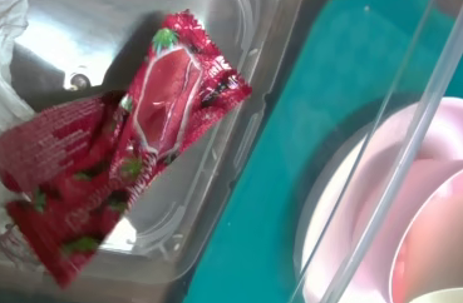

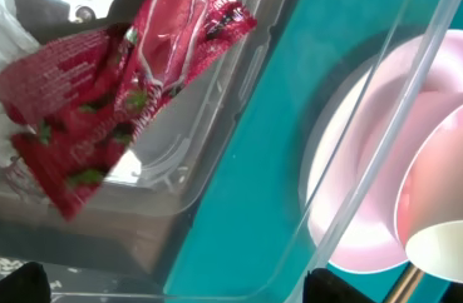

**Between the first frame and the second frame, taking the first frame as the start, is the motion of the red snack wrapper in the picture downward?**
no

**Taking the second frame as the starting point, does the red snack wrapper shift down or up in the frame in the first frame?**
down

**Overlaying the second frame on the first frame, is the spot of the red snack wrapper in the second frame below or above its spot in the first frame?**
above

